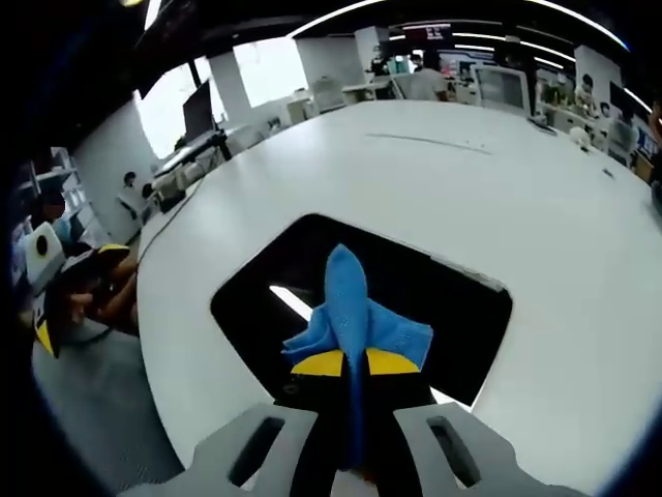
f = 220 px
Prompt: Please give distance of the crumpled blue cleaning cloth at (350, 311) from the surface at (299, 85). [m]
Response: 5.634

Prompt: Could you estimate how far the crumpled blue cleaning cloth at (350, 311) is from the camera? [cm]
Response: 11.7

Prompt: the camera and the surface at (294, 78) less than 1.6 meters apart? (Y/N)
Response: N

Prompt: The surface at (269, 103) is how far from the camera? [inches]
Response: 152.3

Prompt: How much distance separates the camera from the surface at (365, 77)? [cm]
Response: 456.8

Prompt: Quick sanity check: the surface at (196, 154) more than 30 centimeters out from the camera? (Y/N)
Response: Y

